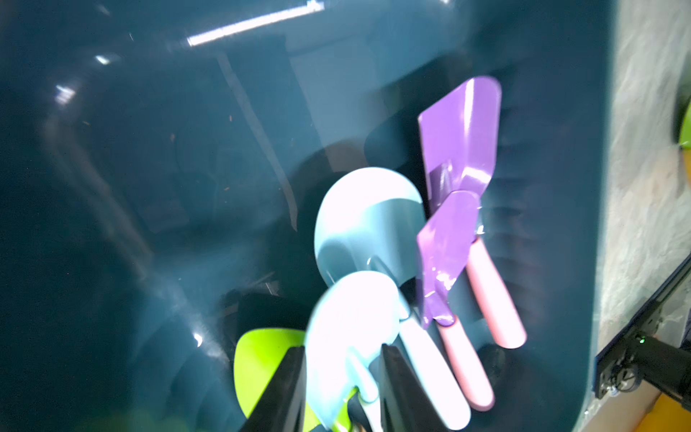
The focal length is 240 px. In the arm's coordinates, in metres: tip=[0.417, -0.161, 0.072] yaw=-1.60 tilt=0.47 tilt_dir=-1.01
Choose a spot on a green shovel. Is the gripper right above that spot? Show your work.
Green shovel: at (258, 359)
Going straight down, the gripper lands at: (336, 343)
Error right in the picture ≈ -0.030 m
Error up in the picture ≈ -0.020 m
Picture right, in the arm's axes = (cos(yaw), sin(yaw)) = (cos(-1.60), sin(-1.60)) = (-0.029, -1.000)
Picture up, in the arm's axes = (-sin(yaw), cos(yaw)) = (1.000, -0.029)
Move = error right × picture right + error up × picture up = -0.030 × (-0.029, -1.000) + (-0.020) × (1.000, -0.029) = (-0.019, 0.031) m
Target = tip + move = (0.417, -0.161) + (-0.019, 0.031) = (0.398, -0.130) m
Length of the move = √((-0.019)² + 0.031²) = 0.036 m
Lined up (within 0.02 m)? 0.036 ≥ 0.02, so no
